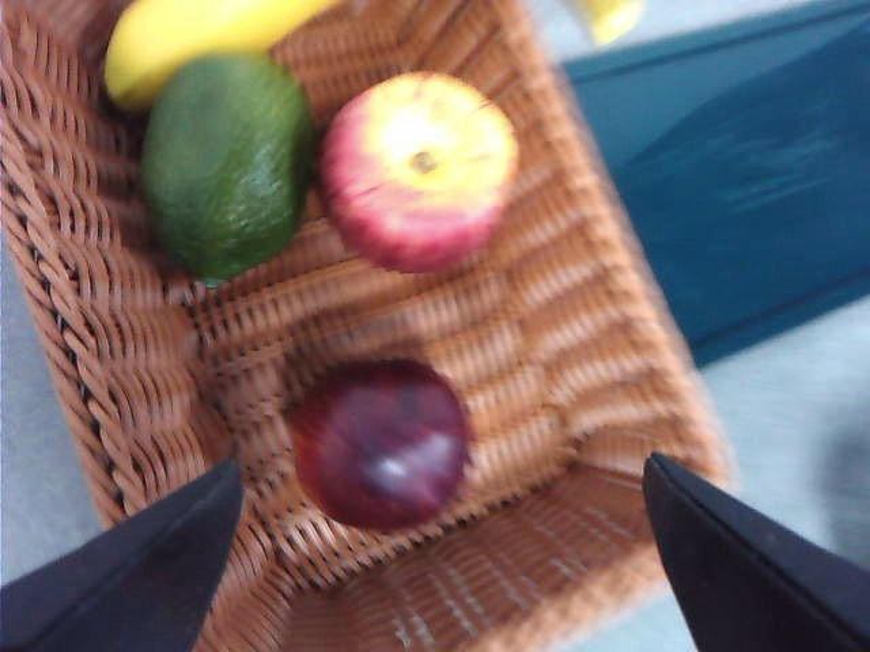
<question>The wicker basket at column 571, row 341 is on the left or the right of the end effector?</question>
<answer>Right for the wicker basket.</answer>
<question>State the gripper-frame displacement from the fingertips to the green fruit. Report lengths in cm.</question>
<answer>7.4 cm left, 5.0 cm up and 10.7 cm forward in the gripper frame.</answer>
<question>Which way should you move, and how far in each direction, so you point directly at the red-yellow apple? Report lengths in cm.</question>
<answer>Translate 1.0 cm left and 4.8 cm up.</answer>
<question>The plum: left or right of the hand?</question>
<answer>It's left for the plum.</answer>
